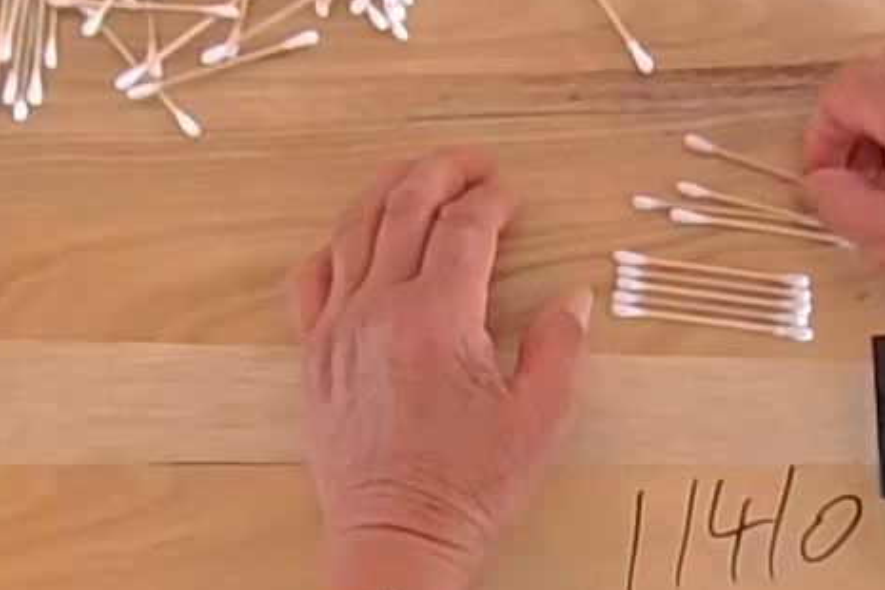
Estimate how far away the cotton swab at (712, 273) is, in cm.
38.8
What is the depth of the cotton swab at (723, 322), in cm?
38.6
